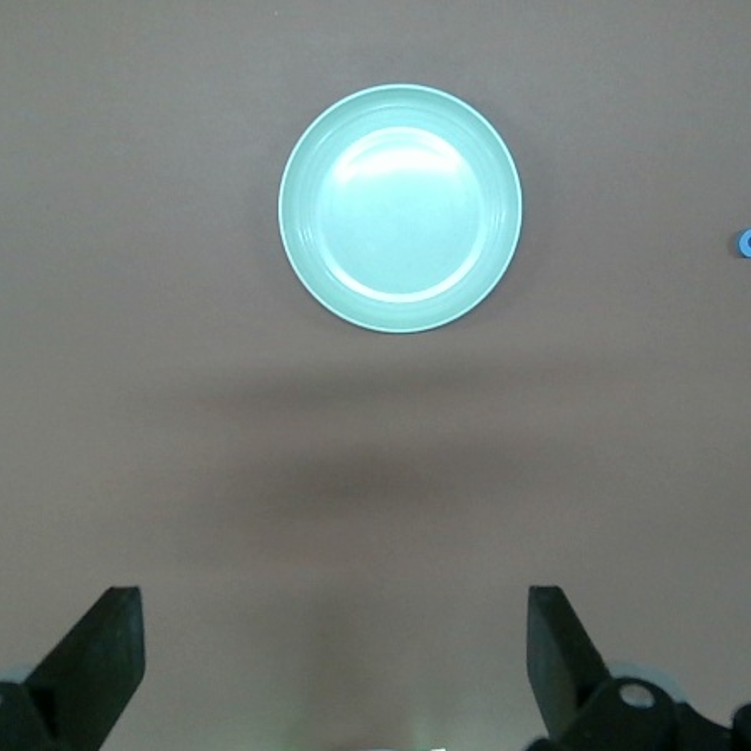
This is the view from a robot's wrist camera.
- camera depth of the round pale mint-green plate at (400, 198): 55.0 centimetres
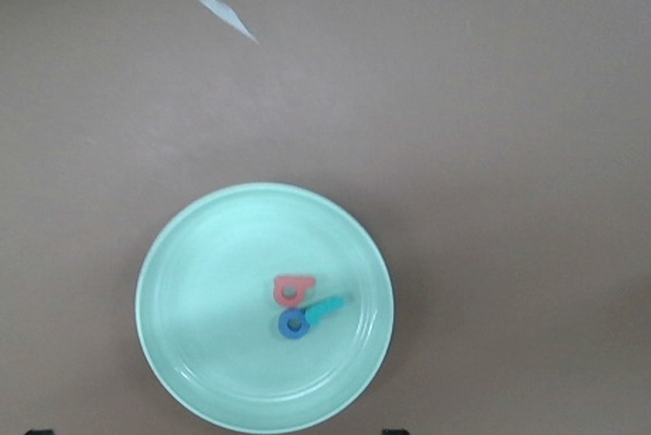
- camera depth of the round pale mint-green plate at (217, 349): 44.7 centimetres
